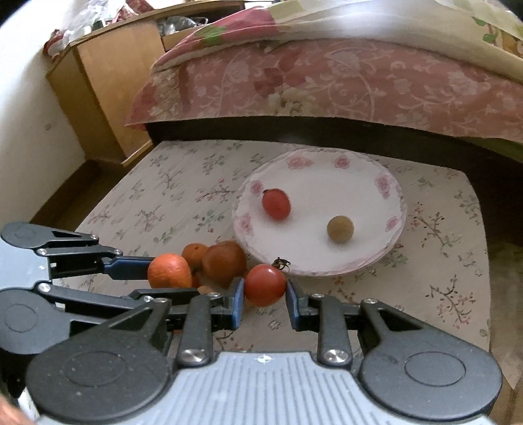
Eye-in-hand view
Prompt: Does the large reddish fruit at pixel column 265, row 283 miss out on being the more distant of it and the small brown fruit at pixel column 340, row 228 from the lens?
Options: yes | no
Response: yes

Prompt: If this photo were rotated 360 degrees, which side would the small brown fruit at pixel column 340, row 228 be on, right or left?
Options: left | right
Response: right

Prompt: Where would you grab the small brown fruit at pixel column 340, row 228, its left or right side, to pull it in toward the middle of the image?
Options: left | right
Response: left

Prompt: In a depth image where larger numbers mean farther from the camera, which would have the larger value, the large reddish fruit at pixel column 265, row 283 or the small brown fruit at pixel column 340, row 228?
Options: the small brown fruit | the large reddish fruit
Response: the small brown fruit

